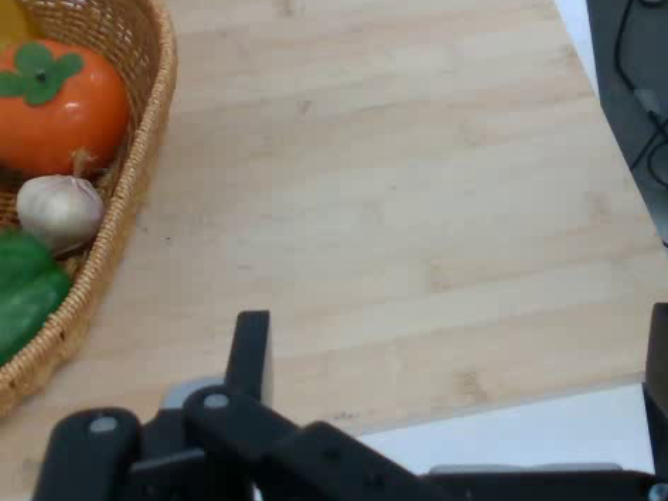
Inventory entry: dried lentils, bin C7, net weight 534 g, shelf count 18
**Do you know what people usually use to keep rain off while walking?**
An umbrella

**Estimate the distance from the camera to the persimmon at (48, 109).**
It's roughly 493mm from the lens.

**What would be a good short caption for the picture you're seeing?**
Produce basket beside a gripper

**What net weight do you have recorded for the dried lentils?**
534 g

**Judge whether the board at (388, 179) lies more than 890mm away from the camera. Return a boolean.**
false

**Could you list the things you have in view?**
I can see a wicker basket holding an orange fruit, a garlic bulb and something green, plus a wooden surface, black cables and a black gripper.

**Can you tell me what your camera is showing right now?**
A black gripper is over a light wooden surface, with part of a wicker basket of produce at the left and some dark cables at the upper right.

